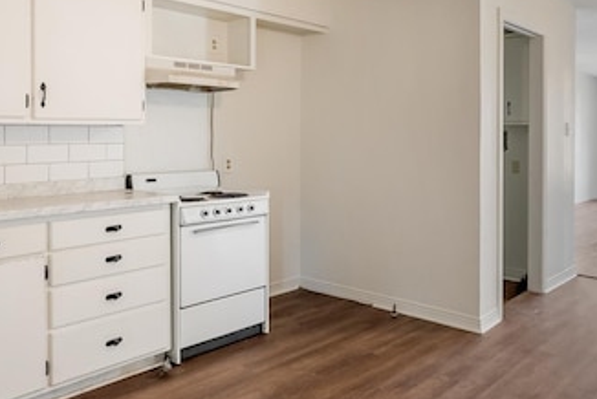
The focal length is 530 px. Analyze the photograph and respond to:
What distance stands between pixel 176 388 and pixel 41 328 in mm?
750

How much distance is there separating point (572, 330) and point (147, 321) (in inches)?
109

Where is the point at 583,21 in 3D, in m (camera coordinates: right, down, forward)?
(3.19, -1.99, 5.33)

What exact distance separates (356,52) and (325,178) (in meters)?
1.13

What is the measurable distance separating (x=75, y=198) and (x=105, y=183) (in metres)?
0.44

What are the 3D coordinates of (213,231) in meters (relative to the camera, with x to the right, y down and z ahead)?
(-0.51, 0.19, 3.64)

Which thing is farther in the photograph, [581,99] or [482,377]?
[581,99]

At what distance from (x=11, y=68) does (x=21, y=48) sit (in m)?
0.12

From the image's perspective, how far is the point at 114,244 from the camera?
3266 millimetres

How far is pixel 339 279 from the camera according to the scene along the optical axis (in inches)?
184

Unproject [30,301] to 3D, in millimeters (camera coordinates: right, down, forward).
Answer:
(-1271, 472, 3029)

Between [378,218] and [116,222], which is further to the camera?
[378,218]

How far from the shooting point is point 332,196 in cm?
468

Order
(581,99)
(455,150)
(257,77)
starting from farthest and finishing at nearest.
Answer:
1. (581,99)
2. (257,77)
3. (455,150)

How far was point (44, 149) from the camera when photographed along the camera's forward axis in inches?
141

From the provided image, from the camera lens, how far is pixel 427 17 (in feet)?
12.3

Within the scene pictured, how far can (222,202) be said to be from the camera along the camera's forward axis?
3641 millimetres

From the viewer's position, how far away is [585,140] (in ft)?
32.8

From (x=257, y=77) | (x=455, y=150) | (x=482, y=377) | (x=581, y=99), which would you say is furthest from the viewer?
(x=581, y=99)

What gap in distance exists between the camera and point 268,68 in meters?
4.66

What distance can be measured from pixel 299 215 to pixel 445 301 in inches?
64.8

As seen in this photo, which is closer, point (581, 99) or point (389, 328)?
point (389, 328)

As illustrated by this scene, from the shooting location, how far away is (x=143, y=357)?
3.44 meters
